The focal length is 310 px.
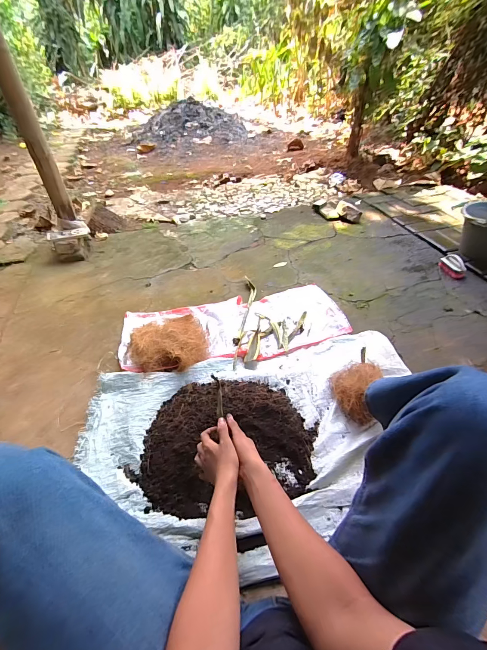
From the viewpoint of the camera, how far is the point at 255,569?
578 millimetres

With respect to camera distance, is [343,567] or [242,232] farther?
[242,232]

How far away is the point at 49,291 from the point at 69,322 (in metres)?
0.277

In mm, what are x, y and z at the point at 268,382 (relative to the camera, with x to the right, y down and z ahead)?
(75, 171, 923)

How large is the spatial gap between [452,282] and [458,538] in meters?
1.352

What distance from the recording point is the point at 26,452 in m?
0.343

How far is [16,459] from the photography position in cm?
32.7

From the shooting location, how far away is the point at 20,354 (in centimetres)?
105.0

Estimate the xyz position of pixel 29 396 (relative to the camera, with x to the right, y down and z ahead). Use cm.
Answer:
(-62.0, 20.8, 90.3)

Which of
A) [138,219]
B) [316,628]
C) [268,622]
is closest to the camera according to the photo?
[316,628]

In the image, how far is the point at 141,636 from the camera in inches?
12.58

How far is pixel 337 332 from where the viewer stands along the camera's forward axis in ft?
3.543

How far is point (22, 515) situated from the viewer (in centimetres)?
29.6

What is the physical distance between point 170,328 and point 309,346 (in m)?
0.462

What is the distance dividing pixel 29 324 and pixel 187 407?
0.768 meters

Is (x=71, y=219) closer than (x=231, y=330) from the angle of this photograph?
No

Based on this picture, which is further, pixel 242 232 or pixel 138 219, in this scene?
pixel 138 219

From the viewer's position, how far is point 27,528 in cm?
29.4

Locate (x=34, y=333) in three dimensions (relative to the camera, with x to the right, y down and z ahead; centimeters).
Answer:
(-75.7, 3.2, 113.1)

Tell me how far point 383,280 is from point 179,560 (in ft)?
4.205

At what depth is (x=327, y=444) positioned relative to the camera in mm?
778

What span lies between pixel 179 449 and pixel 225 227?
1.390 m

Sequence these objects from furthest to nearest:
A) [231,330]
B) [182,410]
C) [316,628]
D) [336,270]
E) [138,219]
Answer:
[138,219] > [336,270] > [231,330] > [182,410] > [316,628]
